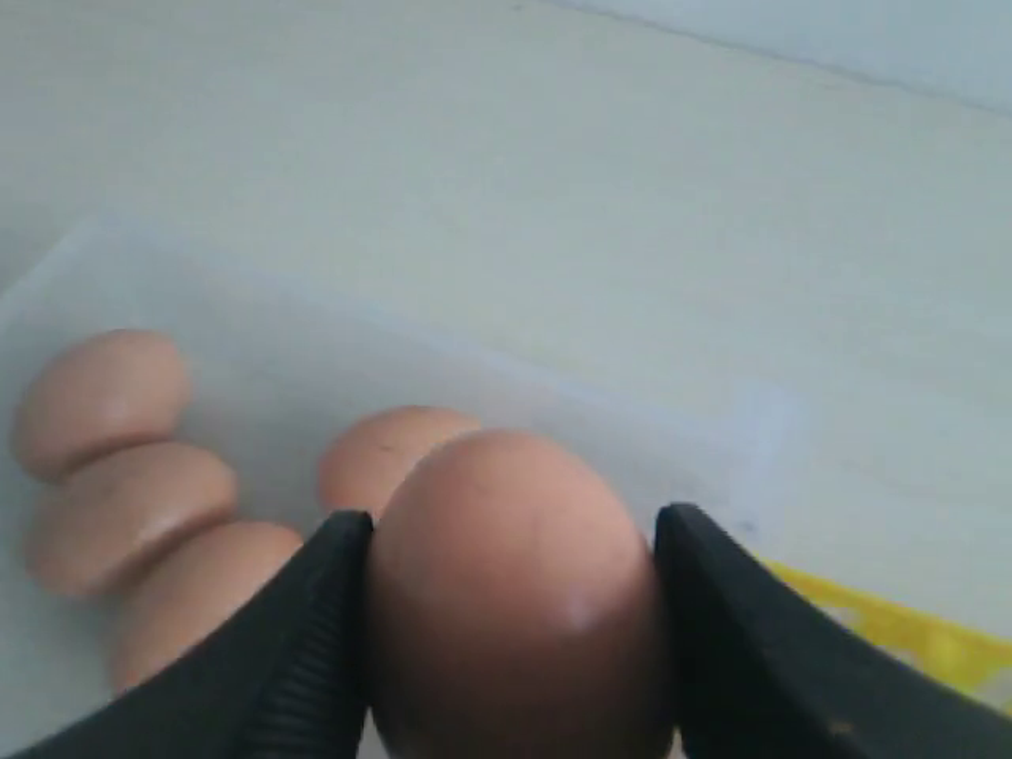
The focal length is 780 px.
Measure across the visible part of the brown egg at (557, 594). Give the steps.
Physical span ≈ 3.7 cm
Edge pixels: (367, 594), (660, 594)
Apparent span = 660 - 367 = 293 px
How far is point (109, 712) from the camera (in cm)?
6.9
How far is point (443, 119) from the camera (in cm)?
37.1
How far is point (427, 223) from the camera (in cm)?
33.6
